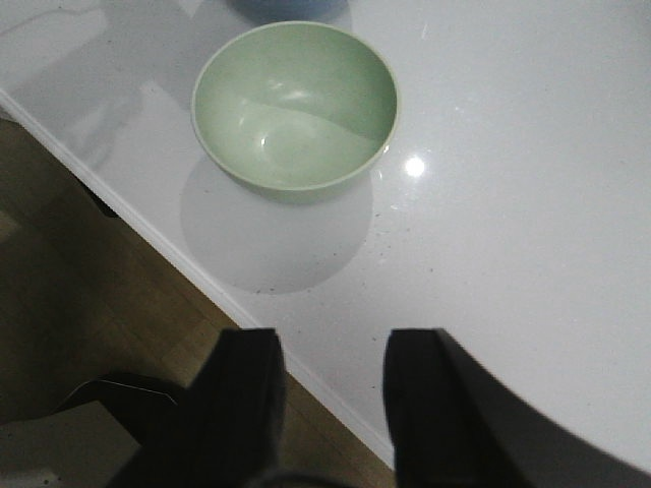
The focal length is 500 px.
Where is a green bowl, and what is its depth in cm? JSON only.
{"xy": [295, 102], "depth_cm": 37.2}
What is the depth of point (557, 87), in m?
0.402
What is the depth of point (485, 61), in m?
0.413
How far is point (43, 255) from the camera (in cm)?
120.0
